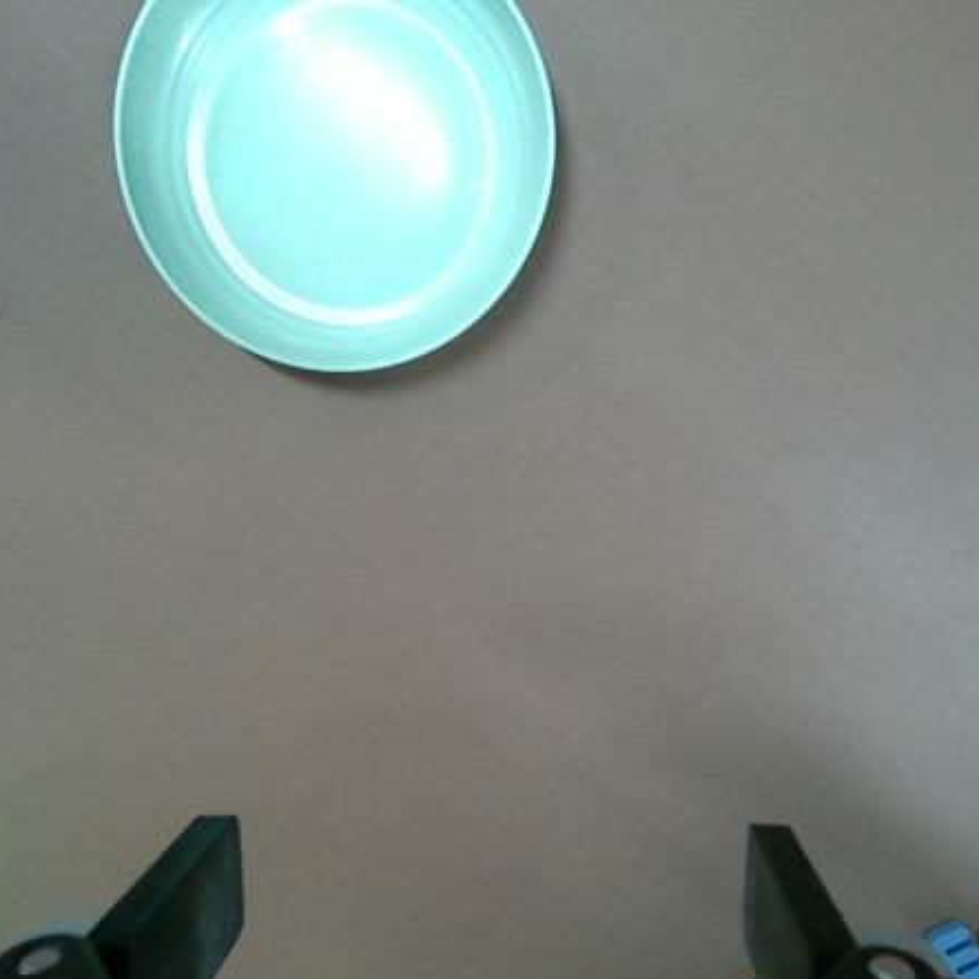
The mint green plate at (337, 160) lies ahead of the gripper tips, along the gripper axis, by 25.5 centimeters.
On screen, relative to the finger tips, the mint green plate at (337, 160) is higher.
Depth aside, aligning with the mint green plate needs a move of 8.9 centimeters left and 21.8 centimeters up.
